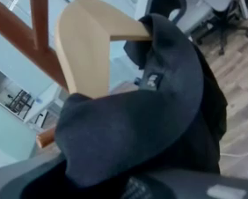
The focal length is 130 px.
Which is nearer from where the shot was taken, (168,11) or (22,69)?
(168,11)

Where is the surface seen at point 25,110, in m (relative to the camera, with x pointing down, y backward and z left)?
(0.317, -2.696, 2.434)

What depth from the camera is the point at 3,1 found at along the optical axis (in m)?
1.026

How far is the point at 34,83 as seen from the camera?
188.7 cm

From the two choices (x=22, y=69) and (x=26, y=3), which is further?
(x=22, y=69)

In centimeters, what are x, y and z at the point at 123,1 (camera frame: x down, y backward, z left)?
(-125.3, -150.6, -6.7)

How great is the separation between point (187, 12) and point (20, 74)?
7.874 ft

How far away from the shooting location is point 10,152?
1.806 metres

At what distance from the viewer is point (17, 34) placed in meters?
0.111

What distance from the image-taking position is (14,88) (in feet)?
8.425

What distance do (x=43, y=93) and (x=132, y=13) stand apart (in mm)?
1845

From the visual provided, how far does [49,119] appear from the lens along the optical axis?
2.918 m

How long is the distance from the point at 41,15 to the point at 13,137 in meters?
2.958

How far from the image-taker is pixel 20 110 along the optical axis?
2569 mm

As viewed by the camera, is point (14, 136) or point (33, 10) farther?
point (14, 136)

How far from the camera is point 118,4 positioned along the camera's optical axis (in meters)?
1.517

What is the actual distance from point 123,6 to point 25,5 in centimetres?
133.4
